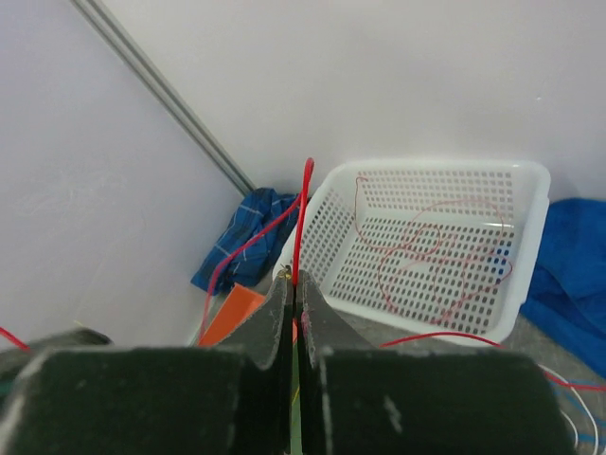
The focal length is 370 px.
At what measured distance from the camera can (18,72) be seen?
0.551 metres

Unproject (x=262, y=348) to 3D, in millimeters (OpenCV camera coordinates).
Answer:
(-8, 25, 76)

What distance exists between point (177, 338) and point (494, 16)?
0.777 meters

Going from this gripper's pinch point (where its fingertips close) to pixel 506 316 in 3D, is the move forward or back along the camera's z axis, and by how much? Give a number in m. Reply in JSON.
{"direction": "forward", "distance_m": 0.231}

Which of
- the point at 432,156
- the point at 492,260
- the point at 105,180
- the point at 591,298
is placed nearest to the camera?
the point at 591,298

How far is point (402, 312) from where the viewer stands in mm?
549

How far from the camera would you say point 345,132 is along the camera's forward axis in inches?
23.99

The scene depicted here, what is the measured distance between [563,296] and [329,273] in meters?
0.341

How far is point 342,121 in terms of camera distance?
59.3cm

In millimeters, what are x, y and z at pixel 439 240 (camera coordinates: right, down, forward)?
(222, 19, 592)

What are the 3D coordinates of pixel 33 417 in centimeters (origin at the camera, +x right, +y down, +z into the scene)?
(-2.2, 1.6, 3.0)

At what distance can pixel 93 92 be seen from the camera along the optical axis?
631mm

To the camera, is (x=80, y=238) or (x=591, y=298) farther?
(x=80, y=238)

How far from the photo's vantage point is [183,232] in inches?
31.06

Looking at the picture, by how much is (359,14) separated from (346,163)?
0.892 ft

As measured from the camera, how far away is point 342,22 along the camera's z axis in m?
0.452

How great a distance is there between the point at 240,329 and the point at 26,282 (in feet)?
2.129

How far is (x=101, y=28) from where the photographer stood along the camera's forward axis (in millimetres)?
620

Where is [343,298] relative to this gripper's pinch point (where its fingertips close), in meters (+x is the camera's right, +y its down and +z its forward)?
(0.072, 0.095, 0.469)

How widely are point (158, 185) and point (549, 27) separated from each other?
0.659 meters

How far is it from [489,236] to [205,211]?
0.569m

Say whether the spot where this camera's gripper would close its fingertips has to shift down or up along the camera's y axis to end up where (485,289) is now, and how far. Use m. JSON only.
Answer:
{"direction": "down", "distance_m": 0.064}

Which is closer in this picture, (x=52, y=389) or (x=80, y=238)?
(x=52, y=389)

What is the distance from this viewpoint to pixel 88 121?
630 millimetres

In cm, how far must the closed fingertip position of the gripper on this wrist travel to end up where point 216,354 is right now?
11.6

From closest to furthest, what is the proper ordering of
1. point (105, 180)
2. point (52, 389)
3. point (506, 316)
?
point (52, 389)
point (506, 316)
point (105, 180)

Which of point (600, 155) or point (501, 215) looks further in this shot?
point (501, 215)
